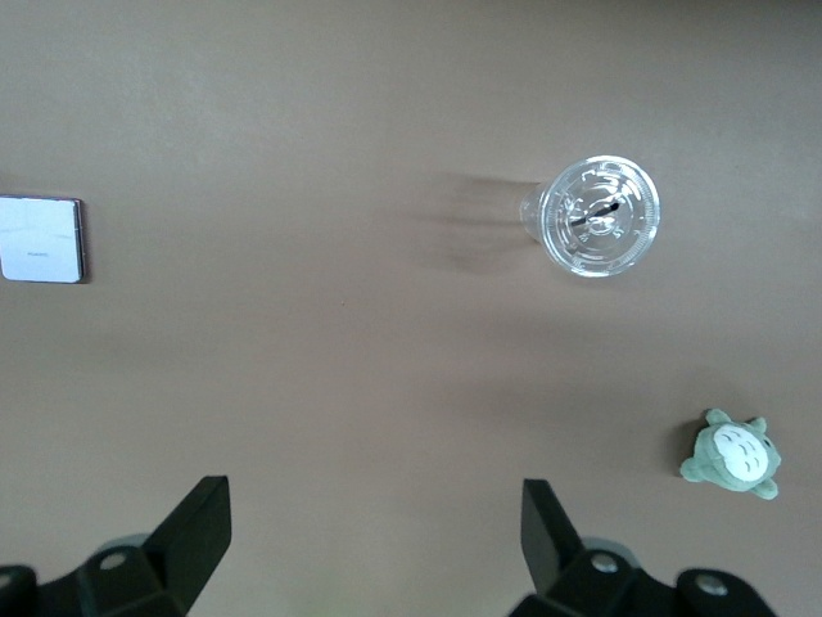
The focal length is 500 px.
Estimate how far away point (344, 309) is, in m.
0.55
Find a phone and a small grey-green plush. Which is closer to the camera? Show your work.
Phone: at (41, 239), depth ≈ 50.0 cm
Small grey-green plush: at (732, 453), depth ≈ 55.1 cm
Depths: 50.0 < 55.1
Closer: phone
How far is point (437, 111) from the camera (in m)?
0.51
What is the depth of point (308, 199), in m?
0.52
